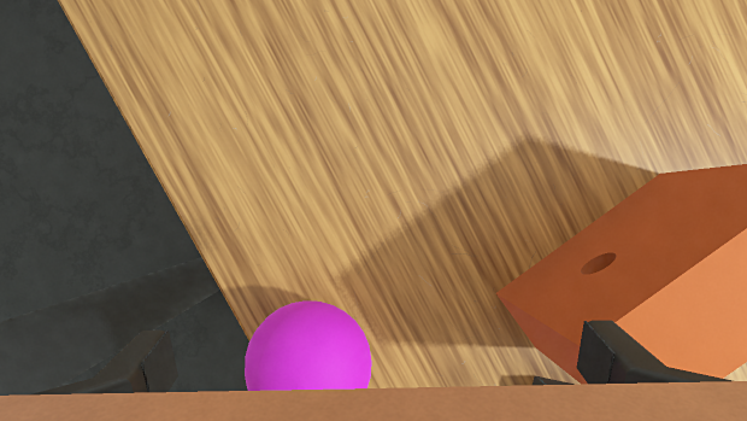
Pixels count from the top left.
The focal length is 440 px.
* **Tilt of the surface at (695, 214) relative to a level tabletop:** 90 deg
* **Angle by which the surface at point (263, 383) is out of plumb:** 55 deg
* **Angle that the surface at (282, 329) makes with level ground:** 53 deg
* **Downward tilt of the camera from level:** 88 deg
